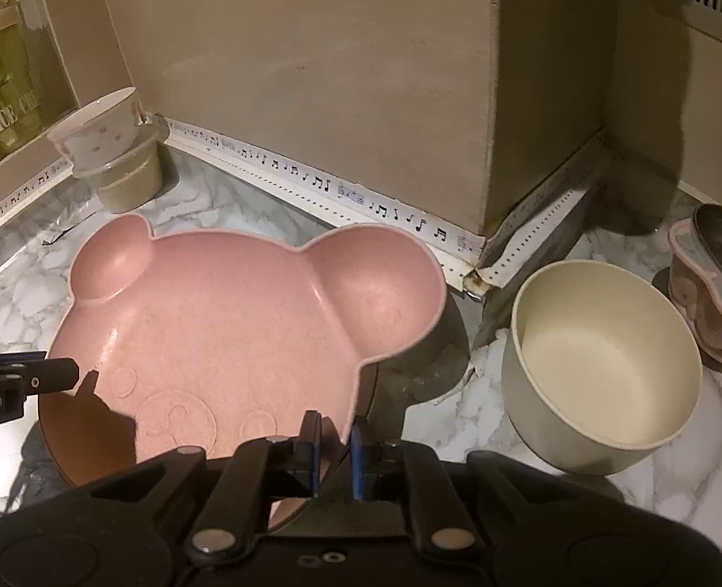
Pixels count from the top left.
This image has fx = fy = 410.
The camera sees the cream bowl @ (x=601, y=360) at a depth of 22.7cm.
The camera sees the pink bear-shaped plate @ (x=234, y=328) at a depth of 20.7cm.
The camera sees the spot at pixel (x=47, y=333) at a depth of 28.8cm.
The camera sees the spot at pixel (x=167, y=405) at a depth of 19.0cm.
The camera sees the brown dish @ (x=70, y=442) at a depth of 15.7cm.
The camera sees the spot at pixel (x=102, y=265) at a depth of 21.1cm.
